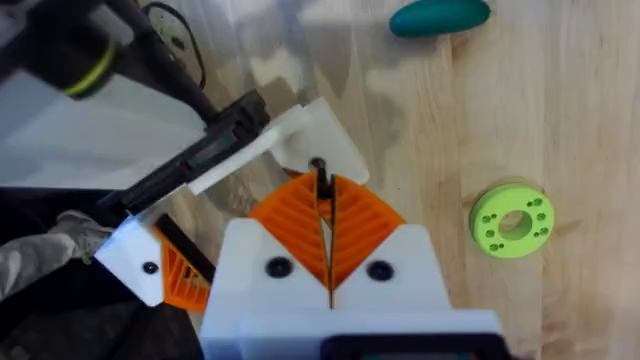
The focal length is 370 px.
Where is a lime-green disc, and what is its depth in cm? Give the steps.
Position in the image: (512, 241)
Edges: (469, 221), (553, 221)
Span in the image = 553 − 469 = 84 px
Physical span ≈ 9.0 cm
Depth = focal length × physical span / span in the image = 370 × 9.0 / 84 = 39.6 cm
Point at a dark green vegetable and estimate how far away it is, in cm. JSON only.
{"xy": [430, 18], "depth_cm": 32.2}
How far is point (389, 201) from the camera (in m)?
0.418
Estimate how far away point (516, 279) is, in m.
0.455
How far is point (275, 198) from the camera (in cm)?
17.3
